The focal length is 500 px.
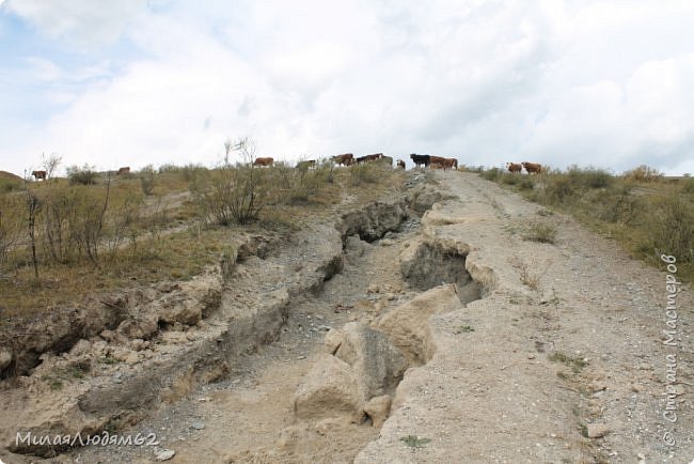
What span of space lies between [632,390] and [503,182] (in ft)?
59.6

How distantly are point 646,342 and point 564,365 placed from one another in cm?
123

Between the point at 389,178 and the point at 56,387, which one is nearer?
the point at 56,387

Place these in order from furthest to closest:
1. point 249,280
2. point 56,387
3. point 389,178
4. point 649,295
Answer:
1. point 389,178
2. point 249,280
3. point 649,295
4. point 56,387

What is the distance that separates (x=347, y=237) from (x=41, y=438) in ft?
35.1

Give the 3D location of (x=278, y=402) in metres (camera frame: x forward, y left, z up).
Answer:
(7.15, 0.98, -2.42)

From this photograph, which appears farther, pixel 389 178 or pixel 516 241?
pixel 389 178

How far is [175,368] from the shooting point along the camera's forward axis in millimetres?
7273

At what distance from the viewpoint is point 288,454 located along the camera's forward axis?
5355 mm

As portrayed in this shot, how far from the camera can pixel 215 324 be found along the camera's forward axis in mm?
8500

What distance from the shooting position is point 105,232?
34.4 ft

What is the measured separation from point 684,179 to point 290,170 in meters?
16.2

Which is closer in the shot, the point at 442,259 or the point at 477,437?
the point at 477,437

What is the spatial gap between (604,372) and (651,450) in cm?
135

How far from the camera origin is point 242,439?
622cm

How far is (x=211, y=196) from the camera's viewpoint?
13.6 m

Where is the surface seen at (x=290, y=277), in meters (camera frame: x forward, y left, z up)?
(11.20, 1.25, -1.01)

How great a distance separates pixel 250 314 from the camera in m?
9.18

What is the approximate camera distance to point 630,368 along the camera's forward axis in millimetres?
5500

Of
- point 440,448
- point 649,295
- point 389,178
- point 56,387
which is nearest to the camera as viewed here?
point 440,448

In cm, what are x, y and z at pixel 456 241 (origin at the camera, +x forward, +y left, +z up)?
(1171, -255, -21)

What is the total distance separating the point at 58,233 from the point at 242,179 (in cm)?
503

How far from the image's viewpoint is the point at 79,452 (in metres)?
5.88
